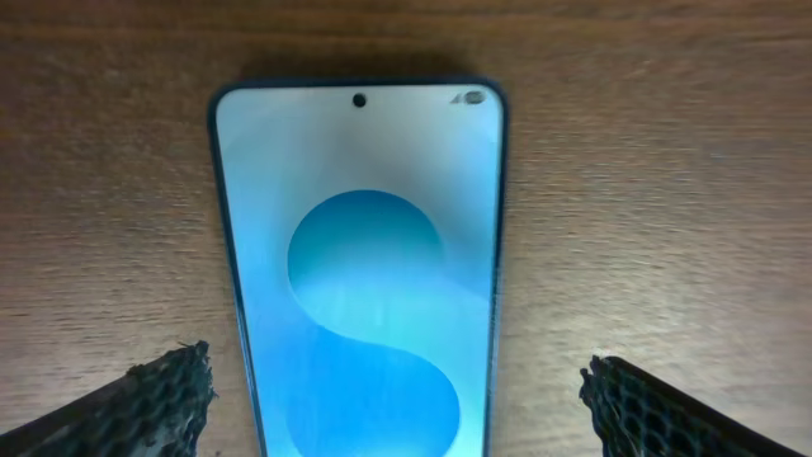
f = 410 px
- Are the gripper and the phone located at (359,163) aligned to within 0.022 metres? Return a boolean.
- False
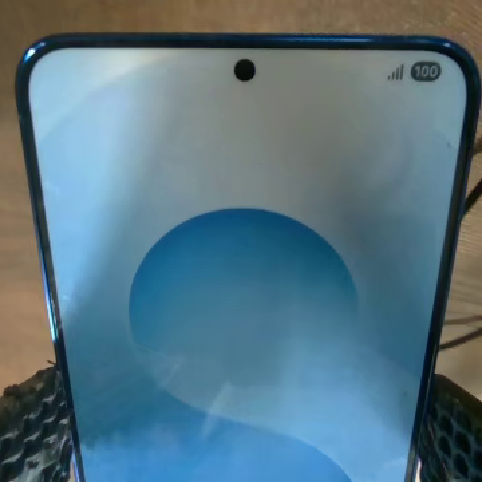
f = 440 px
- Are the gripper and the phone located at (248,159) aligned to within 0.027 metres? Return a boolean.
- False
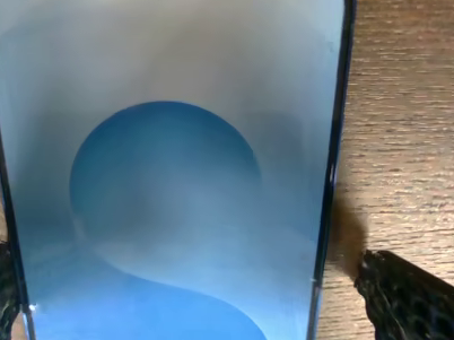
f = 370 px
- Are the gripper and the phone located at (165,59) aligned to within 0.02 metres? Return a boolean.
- False
